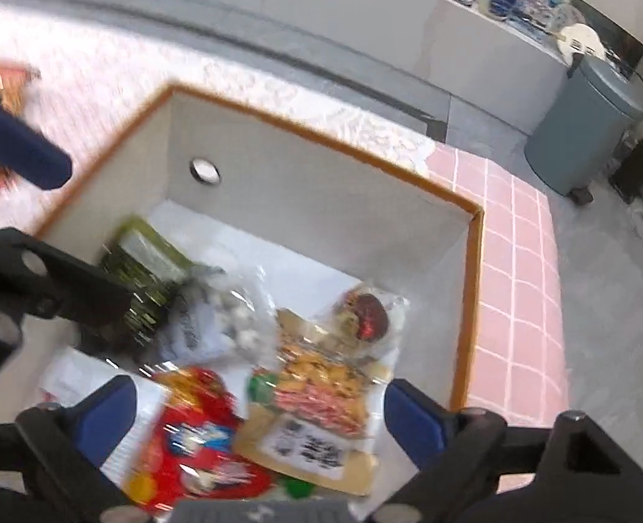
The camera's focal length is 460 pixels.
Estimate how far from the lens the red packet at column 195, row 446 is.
23.2 centimetres
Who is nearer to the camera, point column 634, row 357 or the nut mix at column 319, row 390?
the nut mix at column 319, row 390
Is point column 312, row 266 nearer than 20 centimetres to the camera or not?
no
